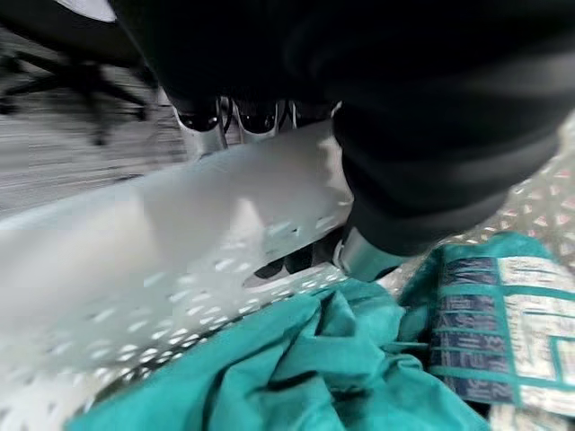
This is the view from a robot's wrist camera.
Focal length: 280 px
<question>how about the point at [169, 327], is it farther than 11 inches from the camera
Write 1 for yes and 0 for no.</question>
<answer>0</answer>
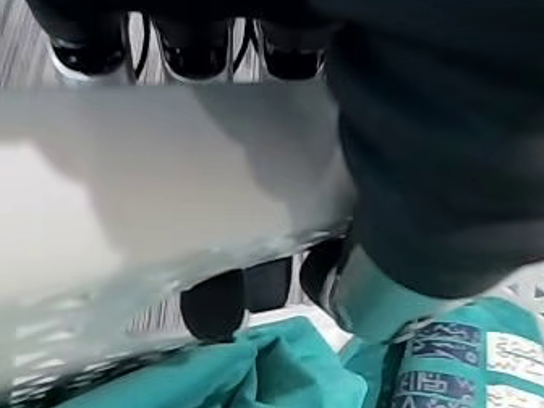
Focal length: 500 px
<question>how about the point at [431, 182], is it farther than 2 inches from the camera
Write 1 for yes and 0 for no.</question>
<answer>1</answer>
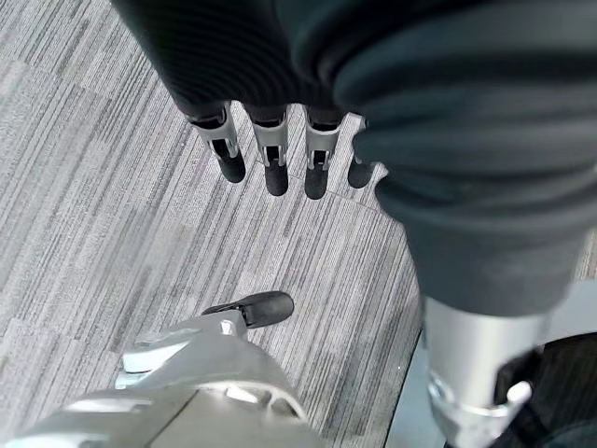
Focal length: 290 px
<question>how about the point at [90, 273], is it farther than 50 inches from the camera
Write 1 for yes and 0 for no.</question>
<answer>0</answer>
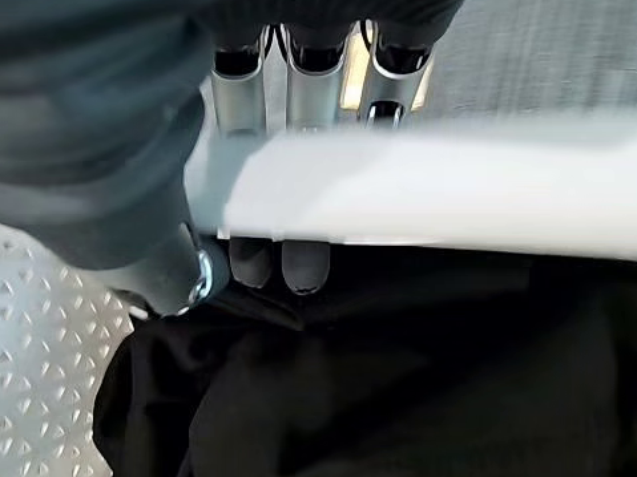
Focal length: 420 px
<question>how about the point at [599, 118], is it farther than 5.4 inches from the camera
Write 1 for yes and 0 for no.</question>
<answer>0</answer>
